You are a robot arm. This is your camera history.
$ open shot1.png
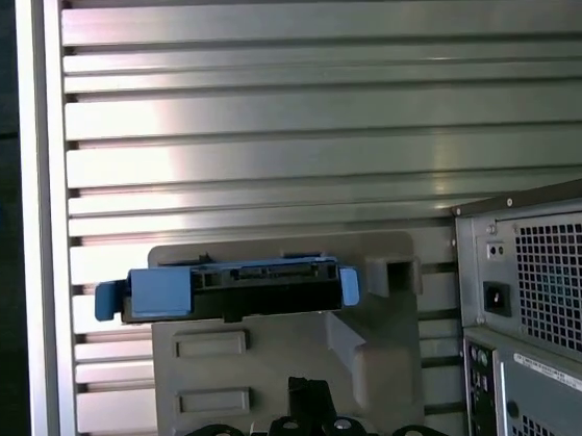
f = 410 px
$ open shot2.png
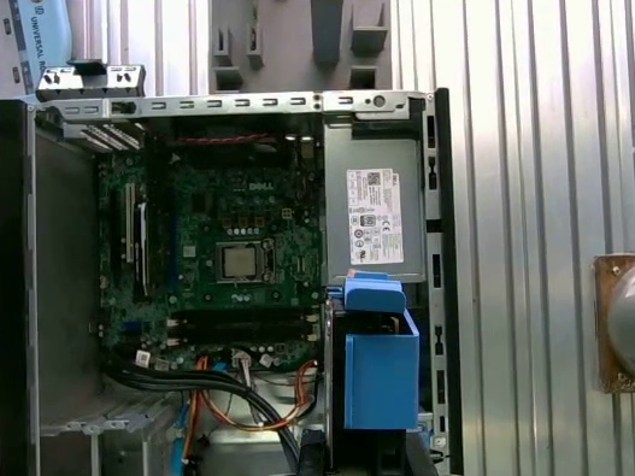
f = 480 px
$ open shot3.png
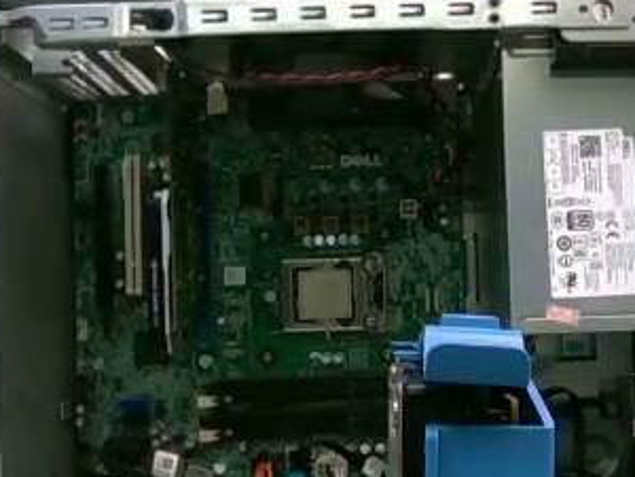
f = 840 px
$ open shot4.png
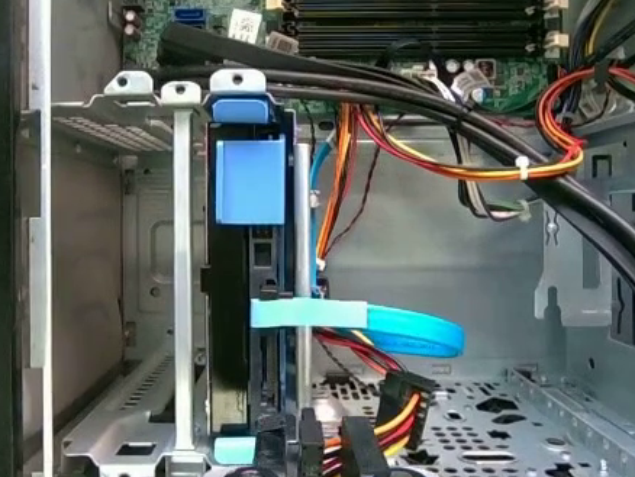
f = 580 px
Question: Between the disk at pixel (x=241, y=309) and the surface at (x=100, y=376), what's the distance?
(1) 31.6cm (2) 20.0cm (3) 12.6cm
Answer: 3

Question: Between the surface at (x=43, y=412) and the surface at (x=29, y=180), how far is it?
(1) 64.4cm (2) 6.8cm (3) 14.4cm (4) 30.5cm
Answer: 2

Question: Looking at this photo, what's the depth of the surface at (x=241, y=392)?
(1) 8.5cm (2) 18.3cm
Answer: 2

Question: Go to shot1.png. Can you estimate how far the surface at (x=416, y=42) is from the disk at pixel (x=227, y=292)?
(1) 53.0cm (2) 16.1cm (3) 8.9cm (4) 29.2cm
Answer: 4

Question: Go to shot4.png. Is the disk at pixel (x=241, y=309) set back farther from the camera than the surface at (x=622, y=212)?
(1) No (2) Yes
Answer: 1

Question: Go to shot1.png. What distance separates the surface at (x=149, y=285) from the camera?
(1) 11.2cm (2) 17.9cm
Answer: 2

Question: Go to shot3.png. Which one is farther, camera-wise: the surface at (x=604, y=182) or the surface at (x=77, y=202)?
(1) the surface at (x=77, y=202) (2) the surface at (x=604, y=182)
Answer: 1

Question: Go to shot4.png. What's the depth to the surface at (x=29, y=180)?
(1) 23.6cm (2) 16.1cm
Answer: 2

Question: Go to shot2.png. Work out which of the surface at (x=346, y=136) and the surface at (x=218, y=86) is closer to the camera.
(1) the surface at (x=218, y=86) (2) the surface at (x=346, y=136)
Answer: 2

